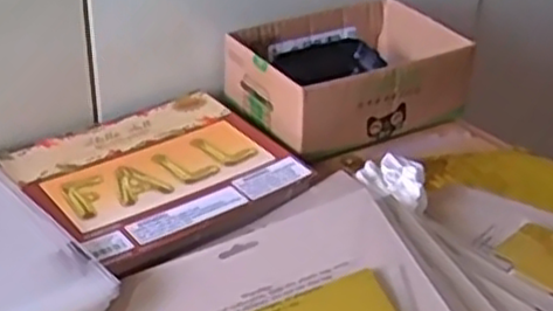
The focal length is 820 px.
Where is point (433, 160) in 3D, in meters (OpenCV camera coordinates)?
(0.135, 0.005, 0.718)

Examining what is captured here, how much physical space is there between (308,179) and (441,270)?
15.8 centimetres

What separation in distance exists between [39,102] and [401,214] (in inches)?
13.11

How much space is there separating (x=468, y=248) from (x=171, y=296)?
201 millimetres

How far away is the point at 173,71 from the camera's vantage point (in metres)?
0.79

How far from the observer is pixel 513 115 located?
1.77m

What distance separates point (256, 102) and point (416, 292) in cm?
28.1

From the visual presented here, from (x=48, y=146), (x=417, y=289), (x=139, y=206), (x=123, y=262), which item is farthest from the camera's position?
(x=48, y=146)

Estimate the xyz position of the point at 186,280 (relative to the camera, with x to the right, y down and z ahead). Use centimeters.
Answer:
(-5.9, 8.2, 53.7)

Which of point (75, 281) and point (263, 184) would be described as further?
point (263, 184)

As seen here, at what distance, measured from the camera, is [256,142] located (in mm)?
680

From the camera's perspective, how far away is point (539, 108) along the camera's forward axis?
1757 millimetres

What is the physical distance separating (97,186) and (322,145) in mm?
194

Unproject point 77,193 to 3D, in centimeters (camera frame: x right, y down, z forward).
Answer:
(-14.8, 2.8, 60.9)

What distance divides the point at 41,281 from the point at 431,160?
35.6 cm

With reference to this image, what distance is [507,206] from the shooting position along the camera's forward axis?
61.7 cm

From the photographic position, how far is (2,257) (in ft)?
1.75

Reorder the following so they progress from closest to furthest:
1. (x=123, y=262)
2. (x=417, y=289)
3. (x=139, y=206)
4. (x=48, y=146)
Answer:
1. (x=417, y=289)
2. (x=123, y=262)
3. (x=139, y=206)
4. (x=48, y=146)

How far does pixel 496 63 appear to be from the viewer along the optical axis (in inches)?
66.99

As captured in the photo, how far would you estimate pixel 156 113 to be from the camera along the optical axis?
2.327ft

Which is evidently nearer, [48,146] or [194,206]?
[194,206]

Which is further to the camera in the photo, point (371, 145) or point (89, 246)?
point (371, 145)

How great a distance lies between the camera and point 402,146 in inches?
29.38
